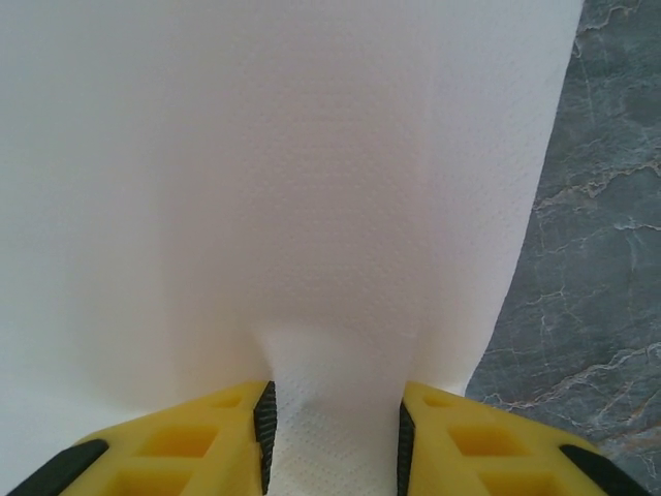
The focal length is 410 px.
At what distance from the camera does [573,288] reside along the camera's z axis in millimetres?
145

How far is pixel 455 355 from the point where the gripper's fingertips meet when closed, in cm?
7.7

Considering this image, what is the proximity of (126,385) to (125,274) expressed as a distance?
4.2cm

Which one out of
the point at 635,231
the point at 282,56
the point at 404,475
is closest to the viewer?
the point at 404,475

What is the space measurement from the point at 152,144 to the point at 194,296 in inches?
2.00

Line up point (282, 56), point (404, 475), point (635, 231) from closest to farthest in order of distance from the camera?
point (404, 475), point (282, 56), point (635, 231)

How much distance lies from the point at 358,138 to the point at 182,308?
0.08 meters

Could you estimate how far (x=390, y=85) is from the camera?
0.405 ft

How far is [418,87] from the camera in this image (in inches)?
4.95

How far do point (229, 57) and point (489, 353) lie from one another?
13.6cm

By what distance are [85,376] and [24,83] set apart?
100mm

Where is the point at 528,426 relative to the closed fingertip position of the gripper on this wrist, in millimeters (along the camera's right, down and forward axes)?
(33, -5, -25)

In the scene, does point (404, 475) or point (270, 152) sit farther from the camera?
point (270, 152)

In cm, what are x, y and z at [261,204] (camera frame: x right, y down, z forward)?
(-2.0, -1.4, 12.9)

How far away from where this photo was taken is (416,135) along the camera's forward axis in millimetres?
130

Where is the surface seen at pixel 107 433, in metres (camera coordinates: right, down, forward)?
(-0.035, 0.030, 0.066)

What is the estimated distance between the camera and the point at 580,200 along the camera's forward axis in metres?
0.14

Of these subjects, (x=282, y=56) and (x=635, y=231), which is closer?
(x=282, y=56)

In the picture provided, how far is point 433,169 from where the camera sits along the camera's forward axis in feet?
0.44

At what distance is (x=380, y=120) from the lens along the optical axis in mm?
125

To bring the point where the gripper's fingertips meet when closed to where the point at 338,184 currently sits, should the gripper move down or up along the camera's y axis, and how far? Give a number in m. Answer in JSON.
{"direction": "up", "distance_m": 0.055}

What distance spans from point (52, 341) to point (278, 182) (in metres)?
0.10

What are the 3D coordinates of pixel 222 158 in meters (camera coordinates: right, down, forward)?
(-0.032, -0.028, 0.127)

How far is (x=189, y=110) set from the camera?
0.12 meters

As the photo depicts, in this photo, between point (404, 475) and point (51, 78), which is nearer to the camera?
point (404, 475)

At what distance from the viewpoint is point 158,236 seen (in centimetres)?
13.4

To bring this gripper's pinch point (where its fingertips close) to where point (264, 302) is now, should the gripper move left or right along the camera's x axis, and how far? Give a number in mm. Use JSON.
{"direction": "left", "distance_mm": 21}
